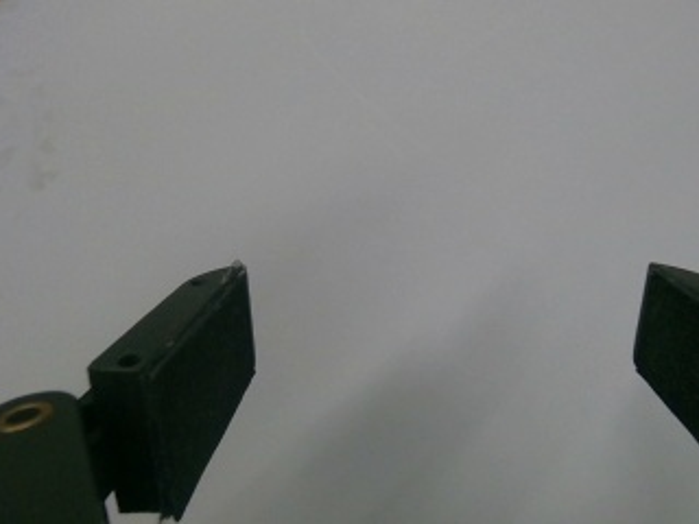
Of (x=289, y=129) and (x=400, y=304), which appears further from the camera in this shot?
(x=289, y=129)

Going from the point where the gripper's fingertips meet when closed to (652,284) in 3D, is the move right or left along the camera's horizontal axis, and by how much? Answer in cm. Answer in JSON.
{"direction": "right", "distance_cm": 3.9}

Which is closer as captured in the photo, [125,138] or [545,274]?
[545,274]

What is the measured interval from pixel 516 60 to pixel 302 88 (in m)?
0.10

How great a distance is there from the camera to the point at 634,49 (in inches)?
8.43

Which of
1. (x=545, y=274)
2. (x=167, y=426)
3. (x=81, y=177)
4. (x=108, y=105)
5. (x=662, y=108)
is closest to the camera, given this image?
(x=167, y=426)

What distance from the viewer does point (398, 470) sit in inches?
5.13

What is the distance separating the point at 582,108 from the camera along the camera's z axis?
197 millimetres

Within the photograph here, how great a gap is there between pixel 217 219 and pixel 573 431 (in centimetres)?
14.6

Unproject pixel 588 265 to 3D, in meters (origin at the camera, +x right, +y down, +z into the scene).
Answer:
(0.082, 0.001, 0.156)

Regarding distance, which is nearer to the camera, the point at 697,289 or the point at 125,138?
the point at 697,289

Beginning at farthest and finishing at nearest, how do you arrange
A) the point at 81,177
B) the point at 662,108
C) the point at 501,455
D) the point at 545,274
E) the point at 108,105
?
1. the point at 108,105
2. the point at 81,177
3. the point at 662,108
4. the point at 545,274
5. the point at 501,455

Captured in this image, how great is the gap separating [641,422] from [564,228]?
70 millimetres

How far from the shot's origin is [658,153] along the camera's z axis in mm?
177

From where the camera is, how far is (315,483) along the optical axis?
0.434 feet

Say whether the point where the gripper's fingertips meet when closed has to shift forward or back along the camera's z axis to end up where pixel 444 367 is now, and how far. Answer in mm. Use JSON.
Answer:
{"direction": "forward", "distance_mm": 32}

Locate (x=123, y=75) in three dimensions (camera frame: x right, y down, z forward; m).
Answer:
(-0.117, -0.097, 0.258)

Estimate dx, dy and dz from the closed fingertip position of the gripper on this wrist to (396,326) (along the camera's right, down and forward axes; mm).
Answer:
(-5, 14, 43)

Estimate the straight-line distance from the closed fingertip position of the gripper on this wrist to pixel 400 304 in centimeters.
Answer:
4.7

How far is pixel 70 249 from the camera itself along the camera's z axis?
7.67 inches

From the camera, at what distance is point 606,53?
0.705ft

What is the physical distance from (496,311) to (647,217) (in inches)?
2.71

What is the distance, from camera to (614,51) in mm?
215

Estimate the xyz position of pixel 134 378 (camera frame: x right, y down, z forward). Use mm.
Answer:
(-28, 15, 65)

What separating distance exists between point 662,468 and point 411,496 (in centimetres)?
6.8

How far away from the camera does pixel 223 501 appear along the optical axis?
0.13m
